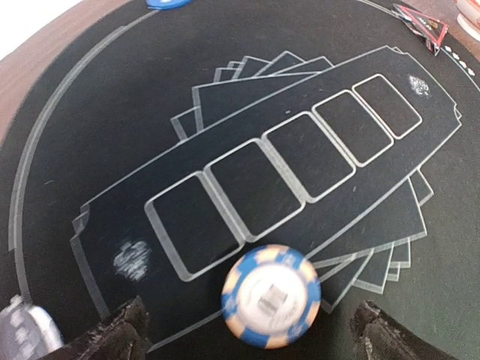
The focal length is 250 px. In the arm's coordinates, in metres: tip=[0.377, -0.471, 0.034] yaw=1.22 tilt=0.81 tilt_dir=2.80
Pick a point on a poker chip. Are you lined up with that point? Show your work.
Poker chip: pixel (271, 292)
Spot straight below the gripper: (249, 318)
Offset right in the picture ≈ 0.009 m
Offset up in the picture ≈ 0.011 m
Picture right, in the arm's axes = (cos(yaw), sin(yaw)) = (cos(1.22), sin(1.22)) = (0.344, 0.939)
Picture up, in the arm's axes = (-sin(yaw), cos(yaw)) = (-0.939, 0.344)
Move = offset right × picture right + offset up × picture up = 0.009 × (0.344, 0.939) + 0.011 × (-0.939, 0.344) = (-0.007, 0.012) m
Target = tip + move = (0.377, -0.471) + (-0.007, 0.012) = (0.370, -0.459) m
Length of the move = √((-0.007)² + 0.012²) = 0.014 m
Lined up (within 0.02 m)? 0.014 < 0.02, so yes
